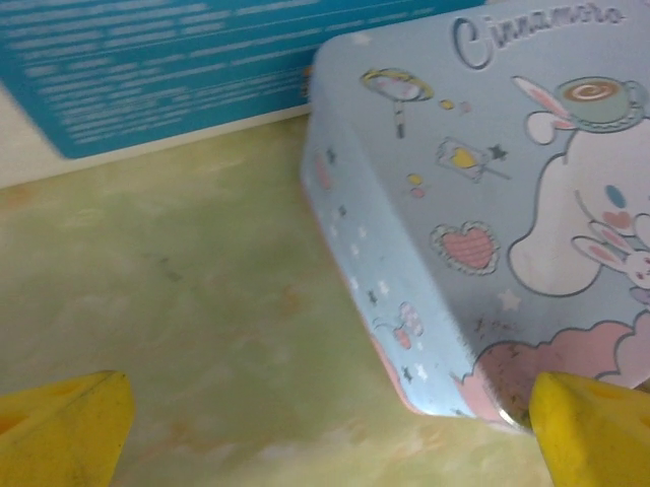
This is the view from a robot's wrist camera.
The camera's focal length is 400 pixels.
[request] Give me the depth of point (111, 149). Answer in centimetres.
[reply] 16.1 centimetres.
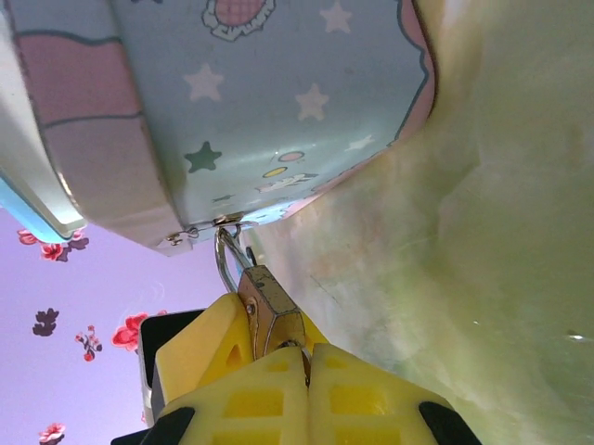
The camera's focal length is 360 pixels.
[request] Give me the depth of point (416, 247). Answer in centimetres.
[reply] 10.5 centimetres.
